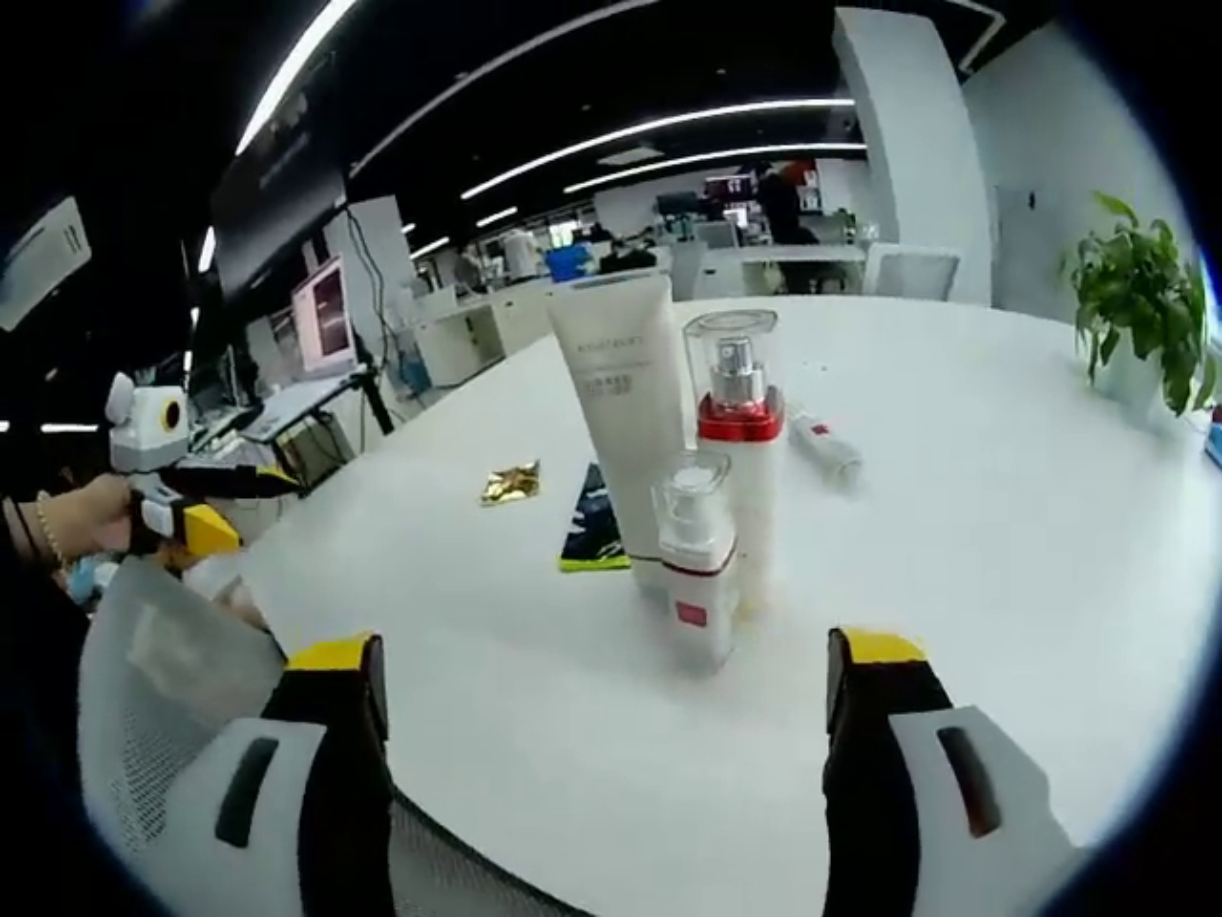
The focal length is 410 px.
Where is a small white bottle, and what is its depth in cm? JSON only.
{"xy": [690, 495], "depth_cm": 14.6}
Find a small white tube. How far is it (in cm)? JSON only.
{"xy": [617, 335], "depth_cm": 17.8}
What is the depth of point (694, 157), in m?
4.401
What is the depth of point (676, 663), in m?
0.206
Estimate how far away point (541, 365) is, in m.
0.820
